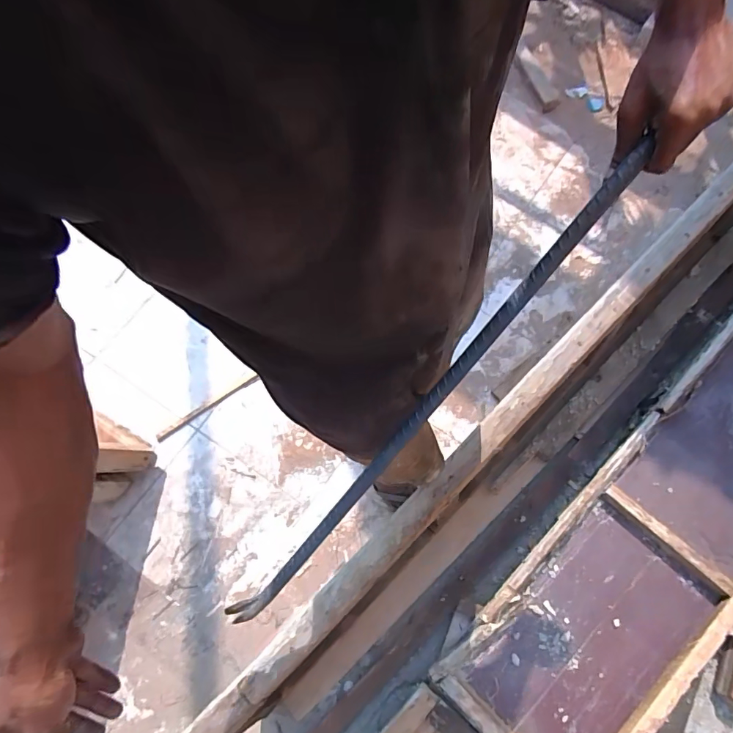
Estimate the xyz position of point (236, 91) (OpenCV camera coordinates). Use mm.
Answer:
(-44, -95, 188)

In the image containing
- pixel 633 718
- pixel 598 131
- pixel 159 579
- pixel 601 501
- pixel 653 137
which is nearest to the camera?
pixel 653 137

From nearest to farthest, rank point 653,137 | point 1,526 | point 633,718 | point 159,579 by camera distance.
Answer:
point 1,526, point 653,137, point 633,718, point 159,579

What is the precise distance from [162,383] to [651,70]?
4.316ft

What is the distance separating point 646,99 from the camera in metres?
0.42

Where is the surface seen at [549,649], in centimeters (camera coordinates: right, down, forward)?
(41.7, 64.6, 91.2)

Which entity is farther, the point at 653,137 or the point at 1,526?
the point at 653,137

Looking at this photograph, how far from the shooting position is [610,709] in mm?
832

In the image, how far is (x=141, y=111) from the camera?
0.583 ft

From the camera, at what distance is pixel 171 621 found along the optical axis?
114.9 cm

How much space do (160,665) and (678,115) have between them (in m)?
1.43

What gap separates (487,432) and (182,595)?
0.92 metres

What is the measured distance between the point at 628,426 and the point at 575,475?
217mm

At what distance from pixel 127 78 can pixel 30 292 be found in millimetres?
161

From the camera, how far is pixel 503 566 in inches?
43.56

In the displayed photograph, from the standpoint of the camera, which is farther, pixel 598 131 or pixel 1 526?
pixel 598 131

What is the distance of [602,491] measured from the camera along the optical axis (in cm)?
102.5

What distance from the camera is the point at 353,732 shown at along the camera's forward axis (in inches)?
39.21

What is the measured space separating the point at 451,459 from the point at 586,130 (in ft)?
4.54

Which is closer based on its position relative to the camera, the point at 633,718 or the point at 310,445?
the point at 633,718

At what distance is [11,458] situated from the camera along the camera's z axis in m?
0.35

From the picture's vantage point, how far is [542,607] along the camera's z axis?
37.47 inches

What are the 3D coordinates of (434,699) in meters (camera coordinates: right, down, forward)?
(0.148, 0.727, 0.881)
